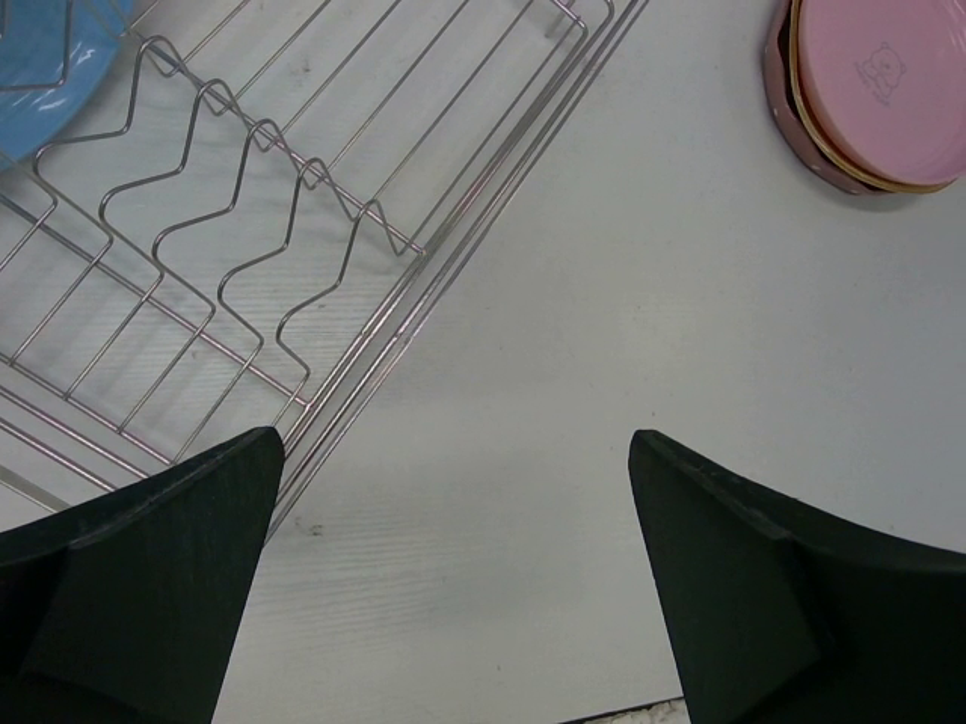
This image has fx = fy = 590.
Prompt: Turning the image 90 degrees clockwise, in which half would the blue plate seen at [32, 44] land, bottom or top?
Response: Top

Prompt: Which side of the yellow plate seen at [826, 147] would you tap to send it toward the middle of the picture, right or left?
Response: Right

